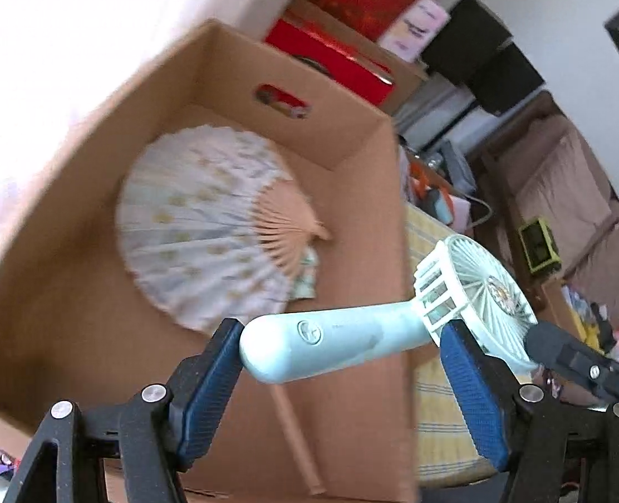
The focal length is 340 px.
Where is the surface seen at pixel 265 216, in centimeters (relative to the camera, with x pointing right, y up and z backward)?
(-4.1, 3.2, -32.2)

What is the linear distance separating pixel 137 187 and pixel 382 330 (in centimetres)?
23.6

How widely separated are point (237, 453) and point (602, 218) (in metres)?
1.600

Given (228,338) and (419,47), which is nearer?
(228,338)

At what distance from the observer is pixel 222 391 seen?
9.3cm

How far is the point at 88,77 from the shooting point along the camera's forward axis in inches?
9.74

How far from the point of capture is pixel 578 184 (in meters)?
0.958

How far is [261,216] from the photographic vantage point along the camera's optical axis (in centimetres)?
31.9

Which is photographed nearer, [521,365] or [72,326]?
[521,365]

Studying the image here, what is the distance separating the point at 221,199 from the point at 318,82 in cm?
16.5

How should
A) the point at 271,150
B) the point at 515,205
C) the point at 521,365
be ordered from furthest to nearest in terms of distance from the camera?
the point at 515,205
the point at 271,150
the point at 521,365

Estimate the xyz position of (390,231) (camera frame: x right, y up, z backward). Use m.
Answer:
(0.064, 0.016, -0.268)

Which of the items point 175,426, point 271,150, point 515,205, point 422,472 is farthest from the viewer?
point 515,205

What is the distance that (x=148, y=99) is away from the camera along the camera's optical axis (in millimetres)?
239

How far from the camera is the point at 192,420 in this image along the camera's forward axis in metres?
0.072

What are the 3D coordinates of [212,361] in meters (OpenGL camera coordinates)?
(-0.028, -0.031, -0.092)

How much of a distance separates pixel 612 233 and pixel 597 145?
442mm

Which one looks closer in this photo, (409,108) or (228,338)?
(228,338)

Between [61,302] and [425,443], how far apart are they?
0.348m

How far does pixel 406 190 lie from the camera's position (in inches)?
32.85

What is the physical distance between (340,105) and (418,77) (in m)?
0.439

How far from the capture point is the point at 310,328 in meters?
0.115

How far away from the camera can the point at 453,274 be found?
5.27 inches
